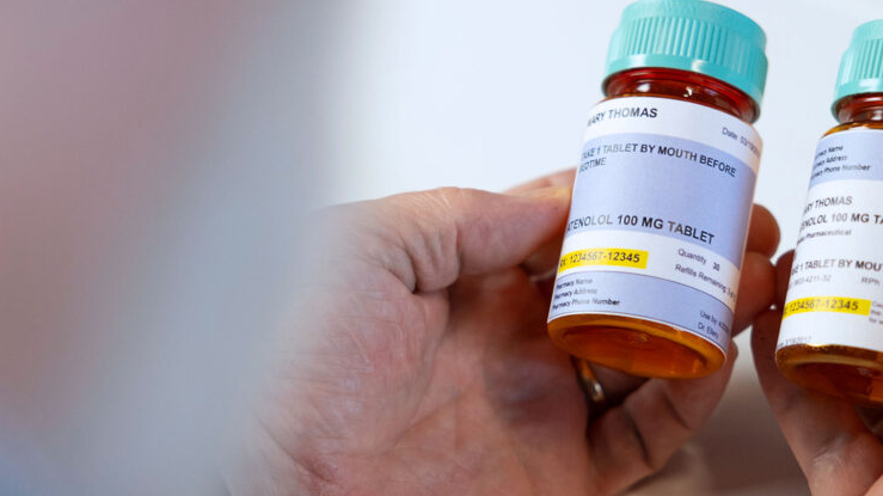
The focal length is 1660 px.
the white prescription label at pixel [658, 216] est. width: 4.7 cm
